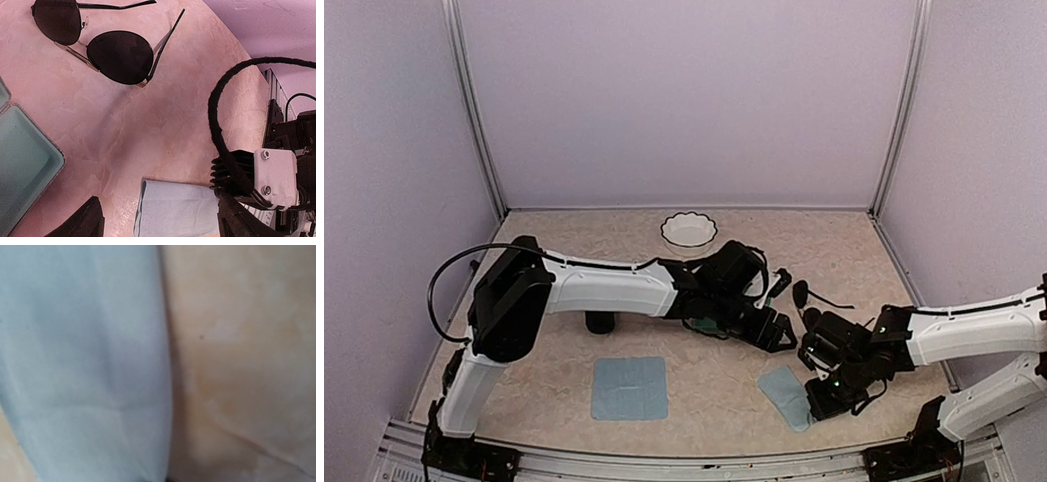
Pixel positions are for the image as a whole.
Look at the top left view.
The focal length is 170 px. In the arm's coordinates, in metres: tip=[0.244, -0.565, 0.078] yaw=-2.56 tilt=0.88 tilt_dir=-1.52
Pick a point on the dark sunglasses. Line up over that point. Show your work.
Dark sunglasses: pixel (98, 45)
Where the gripper would land: (123, 191)
Gap right in the picture ~ -0.037 m
Gap up in the picture ~ 0.128 m
Picture right, in the arm's axes = (cos(yaw), sin(yaw)) = (cos(-2.56), sin(-2.56)) = (-0.836, -0.549)
Picture up, in the arm's axes = (-sin(yaw), cos(yaw)) = (0.549, -0.836)
Move = gap right * picture right + gap up * picture up = -0.037 * (-0.836, -0.549) + 0.128 * (0.549, -0.836) = (0.101, -0.087) m
Goal = tip + move = (0.244, -0.565) + (0.101, -0.087) = (0.345, -0.652) m
Distance to move = sqrt(0.101**2 + (-0.087)**2) = 0.133 m
Lined up to begin with (within 0.02 m)? 0.133 >= 0.02, so no
